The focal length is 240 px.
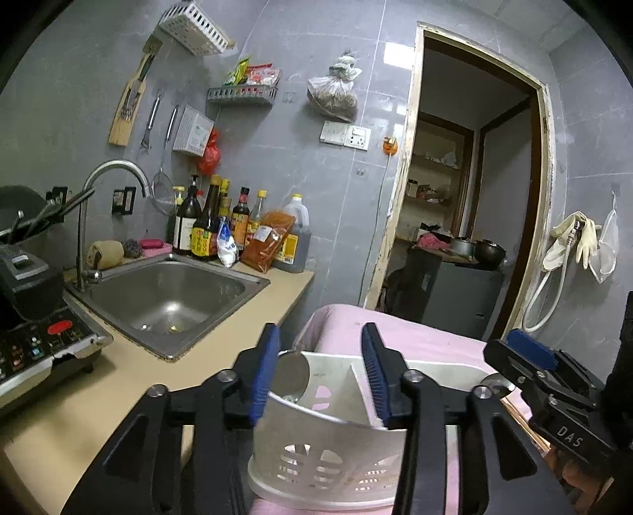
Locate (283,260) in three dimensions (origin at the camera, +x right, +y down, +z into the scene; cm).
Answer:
(-11.1, -2.4, 77.2)

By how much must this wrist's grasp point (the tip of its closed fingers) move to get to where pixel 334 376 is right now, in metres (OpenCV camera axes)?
(0.012, 0.045, 0.036)

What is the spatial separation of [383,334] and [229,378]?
43.4 cm

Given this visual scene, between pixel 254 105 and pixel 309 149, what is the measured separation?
0.979 ft

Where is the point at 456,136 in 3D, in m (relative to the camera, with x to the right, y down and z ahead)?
(1.289, -1.220, 1.753)

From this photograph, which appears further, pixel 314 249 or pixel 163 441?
pixel 314 249

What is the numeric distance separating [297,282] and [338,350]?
0.34 meters

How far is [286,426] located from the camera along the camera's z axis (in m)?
0.11

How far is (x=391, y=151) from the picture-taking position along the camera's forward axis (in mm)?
747

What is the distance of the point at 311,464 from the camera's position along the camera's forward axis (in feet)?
0.36

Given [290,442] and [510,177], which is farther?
[510,177]

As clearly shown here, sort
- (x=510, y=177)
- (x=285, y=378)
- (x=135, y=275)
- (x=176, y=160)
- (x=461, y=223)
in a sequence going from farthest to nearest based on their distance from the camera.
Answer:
1. (x=461, y=223)
2. (x=510, y=177)
3. (x=176, y=160)
4. (x=135, y=275)
5. (x=285, y=378)

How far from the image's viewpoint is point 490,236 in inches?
54.48

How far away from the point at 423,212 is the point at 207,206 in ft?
6.15

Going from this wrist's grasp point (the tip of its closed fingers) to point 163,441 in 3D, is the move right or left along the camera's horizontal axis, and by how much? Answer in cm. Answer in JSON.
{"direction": "left", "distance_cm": 4.5}

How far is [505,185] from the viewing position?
122.1cm

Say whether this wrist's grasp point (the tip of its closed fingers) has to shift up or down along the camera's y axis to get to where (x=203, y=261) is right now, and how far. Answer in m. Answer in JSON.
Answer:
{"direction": "up", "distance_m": 0.054}

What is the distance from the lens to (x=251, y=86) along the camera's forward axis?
656mm

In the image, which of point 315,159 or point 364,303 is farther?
point 364,303

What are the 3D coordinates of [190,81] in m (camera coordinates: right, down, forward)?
(-0.438, -0.640, 0.566)

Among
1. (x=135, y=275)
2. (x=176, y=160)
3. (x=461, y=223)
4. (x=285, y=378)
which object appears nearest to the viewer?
(x=285, y=378)

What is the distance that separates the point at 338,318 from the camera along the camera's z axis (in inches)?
19.69

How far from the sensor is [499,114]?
1.21 meters

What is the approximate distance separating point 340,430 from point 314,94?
2.804 ft

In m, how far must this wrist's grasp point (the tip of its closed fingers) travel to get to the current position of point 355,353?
0.28

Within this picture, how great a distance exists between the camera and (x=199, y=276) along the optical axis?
63.4cm

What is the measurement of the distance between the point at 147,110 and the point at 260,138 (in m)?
0.44
